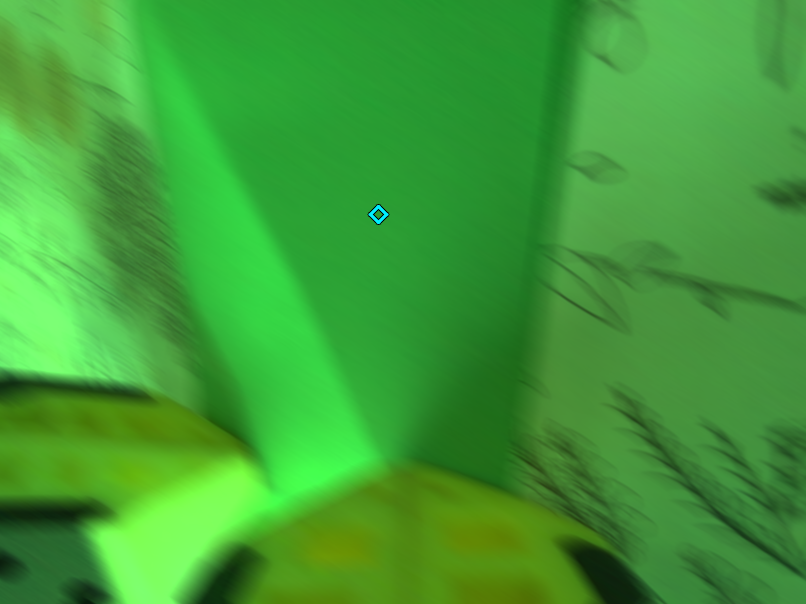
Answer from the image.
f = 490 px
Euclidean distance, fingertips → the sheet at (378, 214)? The sheet at (378, 214) is 52 millimeters away.
